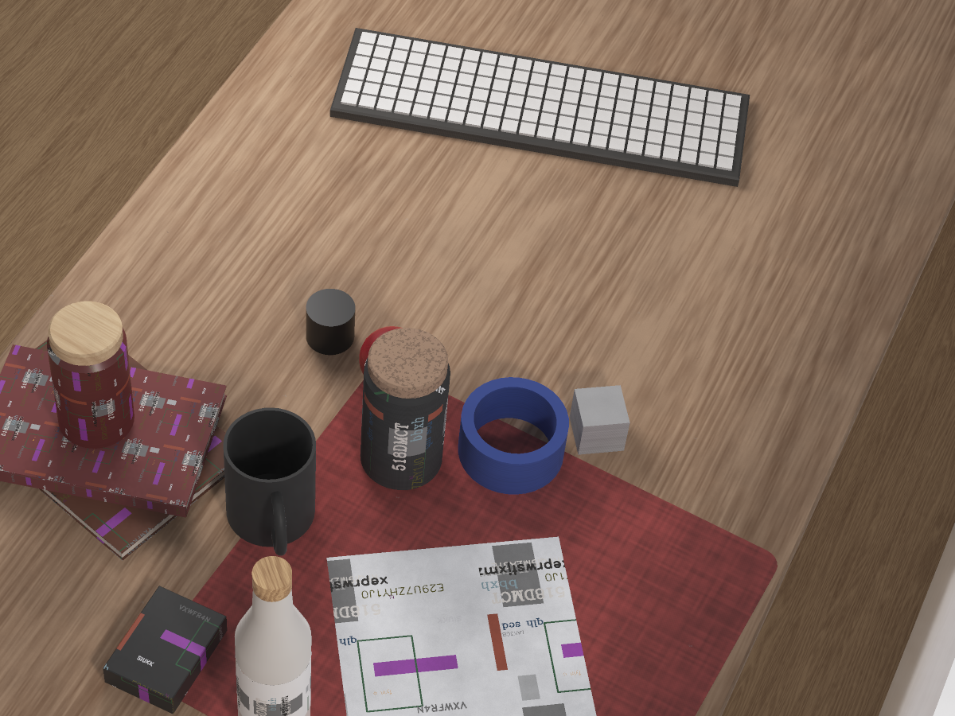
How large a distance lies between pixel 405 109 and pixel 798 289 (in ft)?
1.48

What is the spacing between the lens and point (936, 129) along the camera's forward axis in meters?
2.21

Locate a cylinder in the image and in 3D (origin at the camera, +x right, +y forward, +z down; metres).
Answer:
(330, 321), at (-0.138, 1.925, -0.034)

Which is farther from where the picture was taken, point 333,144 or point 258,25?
point 258,25

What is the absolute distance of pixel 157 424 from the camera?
1857 mm

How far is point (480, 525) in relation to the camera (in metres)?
1.84

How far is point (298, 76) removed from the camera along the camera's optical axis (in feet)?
7.18

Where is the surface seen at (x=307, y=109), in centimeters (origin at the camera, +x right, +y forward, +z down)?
(-18.0, 215.9, -26.3)

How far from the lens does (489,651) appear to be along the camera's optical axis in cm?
176.4

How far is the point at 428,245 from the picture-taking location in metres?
2.05

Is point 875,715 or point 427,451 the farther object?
point 875,715

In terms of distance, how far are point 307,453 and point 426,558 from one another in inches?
5.61

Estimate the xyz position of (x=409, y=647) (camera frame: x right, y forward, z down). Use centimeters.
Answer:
(-5.9, 176.2, 24.9)

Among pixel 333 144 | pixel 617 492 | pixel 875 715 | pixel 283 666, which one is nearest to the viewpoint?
pixel 283 666

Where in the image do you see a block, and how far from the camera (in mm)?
(599, 419), 1875 mm

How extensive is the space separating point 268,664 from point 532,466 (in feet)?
1.19

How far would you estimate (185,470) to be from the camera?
1827 millimetres

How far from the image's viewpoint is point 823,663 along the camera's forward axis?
2.53m

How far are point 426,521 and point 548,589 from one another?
0.423 feet
